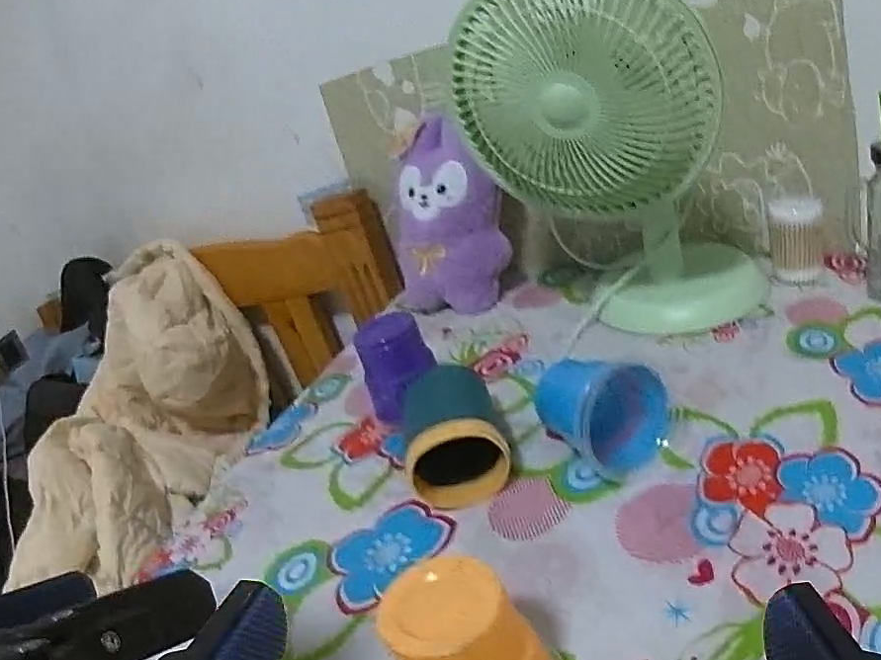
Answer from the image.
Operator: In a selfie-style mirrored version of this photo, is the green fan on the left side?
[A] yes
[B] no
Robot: A
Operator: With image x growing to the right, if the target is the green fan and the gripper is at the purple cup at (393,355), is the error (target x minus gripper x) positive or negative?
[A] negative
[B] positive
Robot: B
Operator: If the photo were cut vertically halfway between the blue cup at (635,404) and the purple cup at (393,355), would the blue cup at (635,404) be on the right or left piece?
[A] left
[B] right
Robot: B
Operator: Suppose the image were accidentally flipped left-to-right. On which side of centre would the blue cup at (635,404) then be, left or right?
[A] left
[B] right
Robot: A
